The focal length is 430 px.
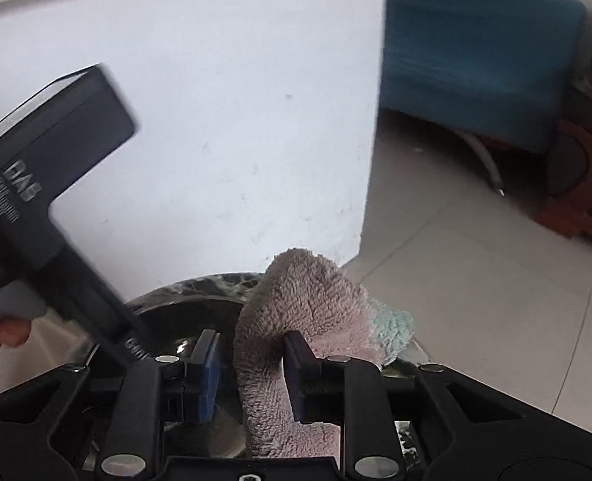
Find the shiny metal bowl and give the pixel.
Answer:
(184,313)

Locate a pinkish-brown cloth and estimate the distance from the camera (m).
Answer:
(300, 317), 0.143 m

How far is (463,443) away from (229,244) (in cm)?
75.6

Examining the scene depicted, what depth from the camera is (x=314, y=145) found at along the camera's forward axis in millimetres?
880

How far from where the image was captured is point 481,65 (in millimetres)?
1707

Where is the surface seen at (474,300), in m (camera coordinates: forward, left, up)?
(1.108, -0.497, -0.163)

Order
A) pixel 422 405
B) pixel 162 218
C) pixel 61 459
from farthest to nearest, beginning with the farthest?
1. pixel 162 218
2. pixel 422 405
3. pixel 61 459

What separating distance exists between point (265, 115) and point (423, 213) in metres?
0.884

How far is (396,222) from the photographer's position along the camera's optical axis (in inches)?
55.33

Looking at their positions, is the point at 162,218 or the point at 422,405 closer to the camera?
the point at 422,405

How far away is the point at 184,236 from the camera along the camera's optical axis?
70.7cm

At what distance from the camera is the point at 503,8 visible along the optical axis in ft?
5.492

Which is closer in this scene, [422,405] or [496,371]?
[422,405]

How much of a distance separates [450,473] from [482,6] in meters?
2.239

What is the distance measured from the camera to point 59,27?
0.396 metres

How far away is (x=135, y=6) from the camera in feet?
1.502

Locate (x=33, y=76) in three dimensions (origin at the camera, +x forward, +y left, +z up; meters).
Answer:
(0.402, 0.298, 0.191)

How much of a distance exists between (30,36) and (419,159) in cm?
167.3

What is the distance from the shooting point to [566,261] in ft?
4.080
